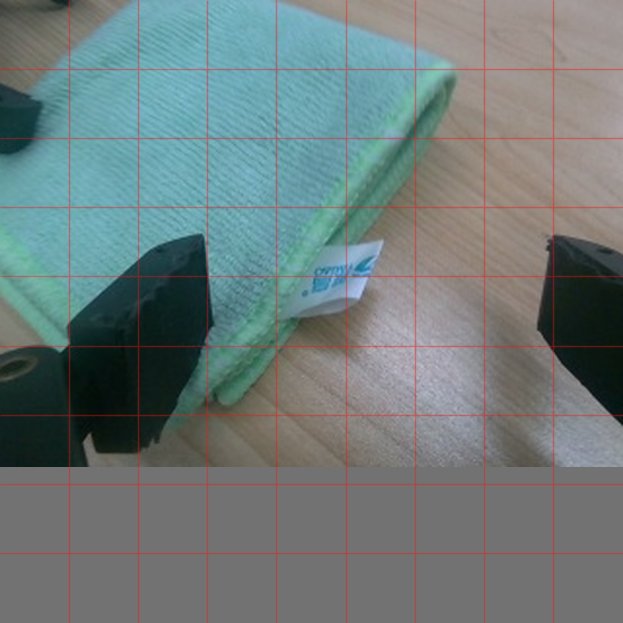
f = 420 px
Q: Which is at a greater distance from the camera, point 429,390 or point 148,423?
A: point 429,390
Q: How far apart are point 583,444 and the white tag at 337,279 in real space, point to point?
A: 71 mm
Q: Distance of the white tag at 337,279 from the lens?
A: 93 mm
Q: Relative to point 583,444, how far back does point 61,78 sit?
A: 49 mm
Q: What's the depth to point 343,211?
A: 95 mm
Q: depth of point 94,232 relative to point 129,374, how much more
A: 49 mm
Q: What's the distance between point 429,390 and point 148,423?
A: 68 mm
